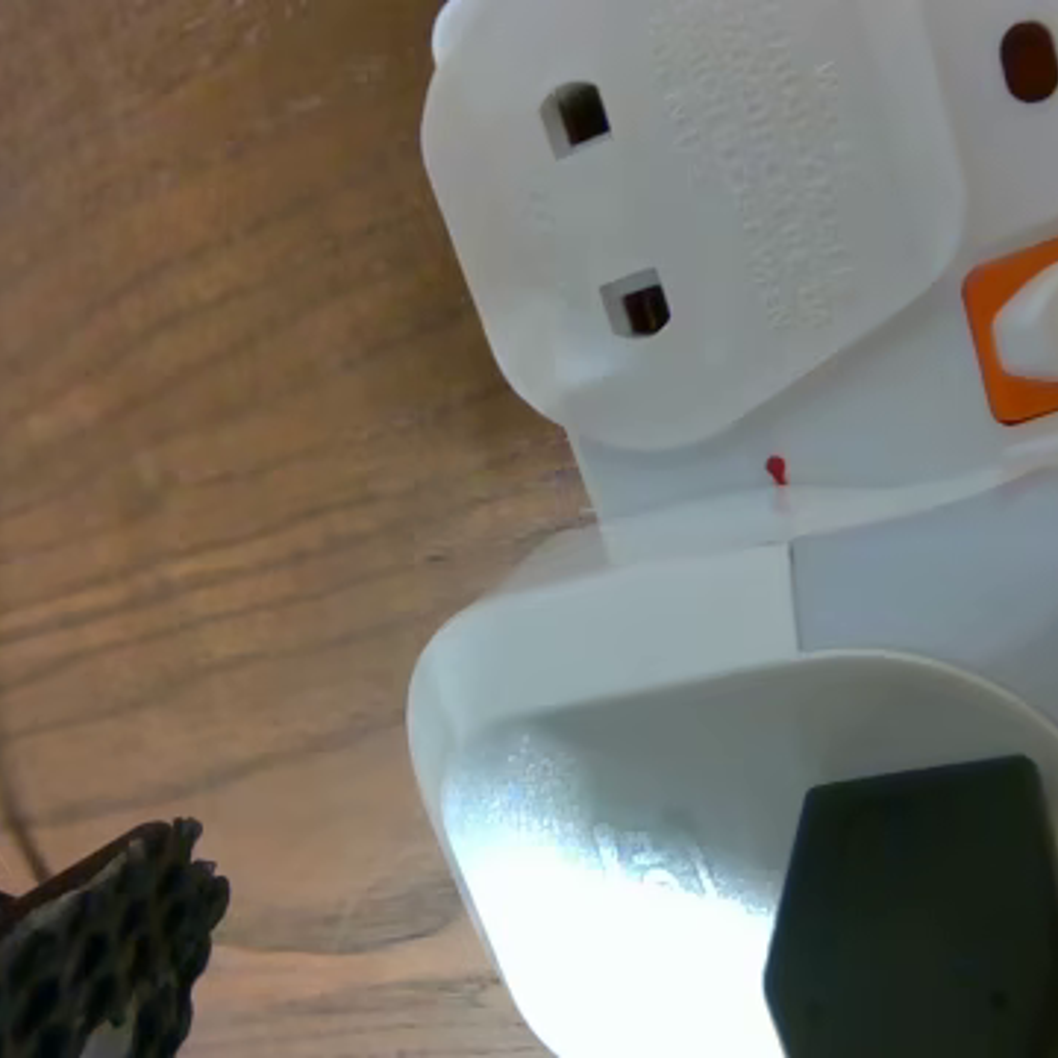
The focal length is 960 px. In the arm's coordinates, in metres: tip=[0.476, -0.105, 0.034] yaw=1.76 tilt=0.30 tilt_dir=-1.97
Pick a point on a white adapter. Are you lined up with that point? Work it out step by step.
White adapter: pixel (830, 230)
Spot straight below the gripper: (638, 873)
Gap right in the image ≈ 0.015 m
Gap up in the image ≈ 0.061 m
Image right, in the arm's axes = (cos(yaw), sin(yaw)) = (cos(1.76), sin(1.76)) = (-0.188, 0.982)
Image up, in the arm's axes = (-sin(yaw), cos(yaw)) = (-0.982, -0.188)
Move = gap right × image right + gap up × image up = 0.015 × (-0.188, 0.982) + 0.061 × (-0.982, -0.188) = (-0.063, 0.003) m
Target = tip + move = (0.476, -0.105) + (-0.063, 0.003) = (0.413, -0.102) m
Distance to move = √((-0.063)² + 0.003²) = 0.063 m
Lined up (within 0.02 m)? 0.063 ≥ 0.02, so no
